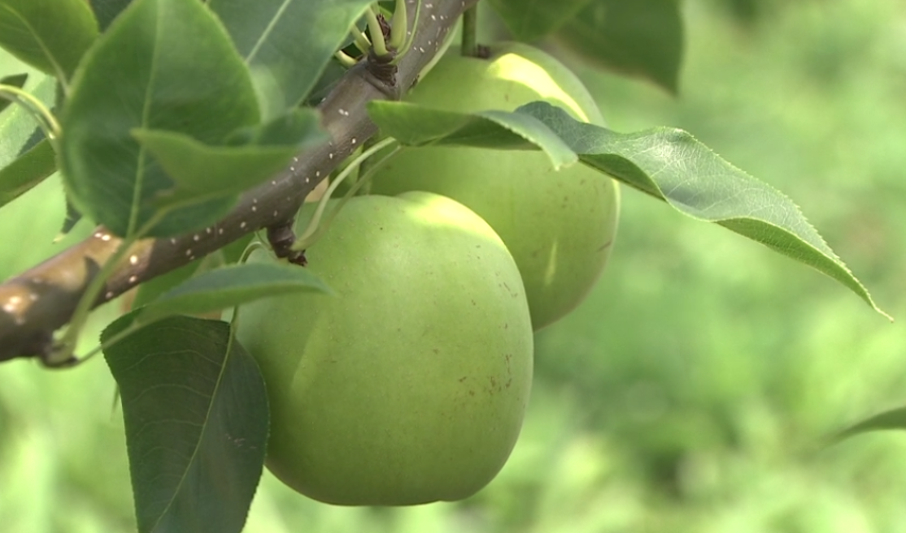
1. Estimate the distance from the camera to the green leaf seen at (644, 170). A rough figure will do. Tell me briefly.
Around 37 cm.
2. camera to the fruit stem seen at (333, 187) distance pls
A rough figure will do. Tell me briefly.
41 cm or so.
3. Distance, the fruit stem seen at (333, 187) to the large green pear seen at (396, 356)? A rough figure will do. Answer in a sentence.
It's about 5 cm.
